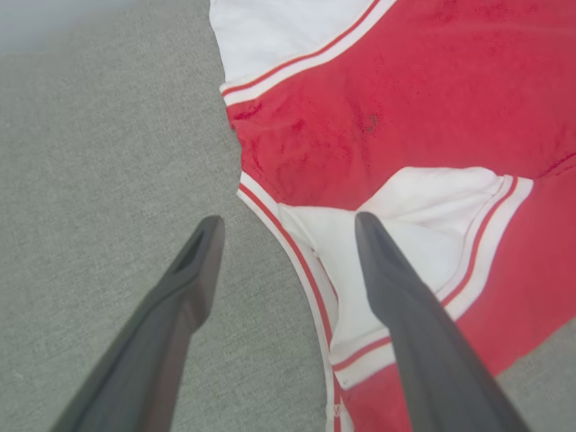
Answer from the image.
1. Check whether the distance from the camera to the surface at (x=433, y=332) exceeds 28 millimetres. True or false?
true
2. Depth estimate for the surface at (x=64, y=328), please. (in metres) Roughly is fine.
About 0.21 metres.
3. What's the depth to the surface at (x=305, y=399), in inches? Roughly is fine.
7 inches, roughly.
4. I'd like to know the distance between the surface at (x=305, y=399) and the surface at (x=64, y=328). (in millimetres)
~153 millimetres
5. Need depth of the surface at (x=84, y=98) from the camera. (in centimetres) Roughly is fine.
I'd estimate 26 centimetres.
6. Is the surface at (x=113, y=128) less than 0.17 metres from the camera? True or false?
false
